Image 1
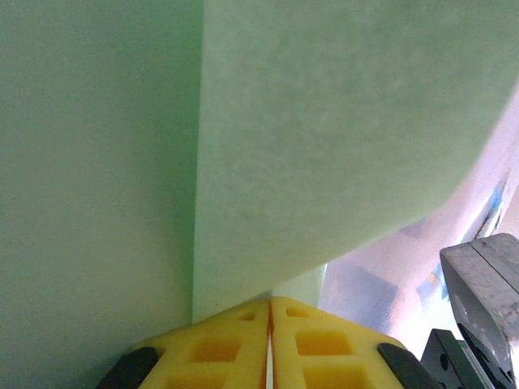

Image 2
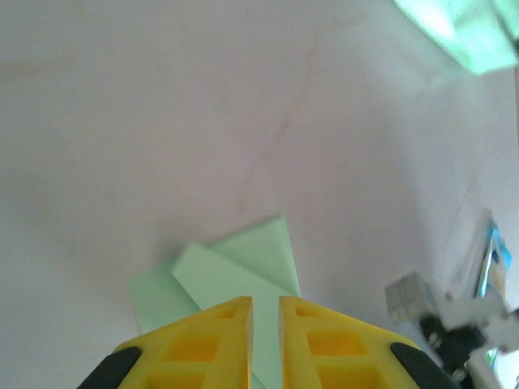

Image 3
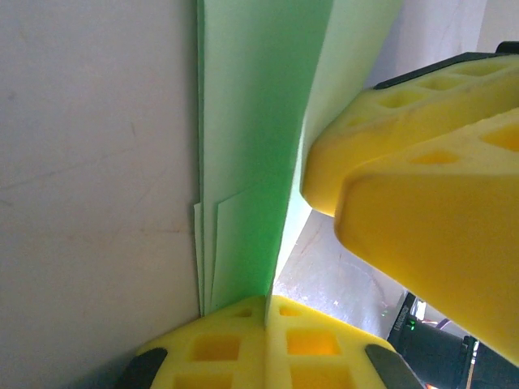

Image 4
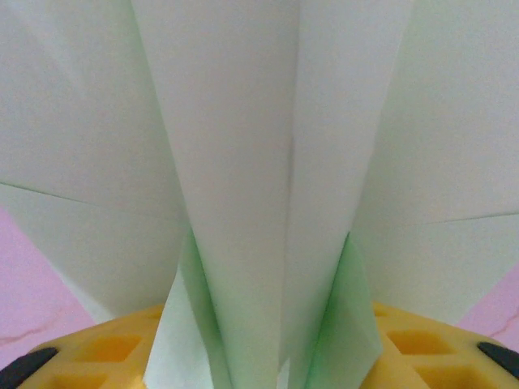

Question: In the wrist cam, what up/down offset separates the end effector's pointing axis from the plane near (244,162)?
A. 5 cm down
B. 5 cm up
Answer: B

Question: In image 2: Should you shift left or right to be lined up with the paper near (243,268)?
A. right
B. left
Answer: B

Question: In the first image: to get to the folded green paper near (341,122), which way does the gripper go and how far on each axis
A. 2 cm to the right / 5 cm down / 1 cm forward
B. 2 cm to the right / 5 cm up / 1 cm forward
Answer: B

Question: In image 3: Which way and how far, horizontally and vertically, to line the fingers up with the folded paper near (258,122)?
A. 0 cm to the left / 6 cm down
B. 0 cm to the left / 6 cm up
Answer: B

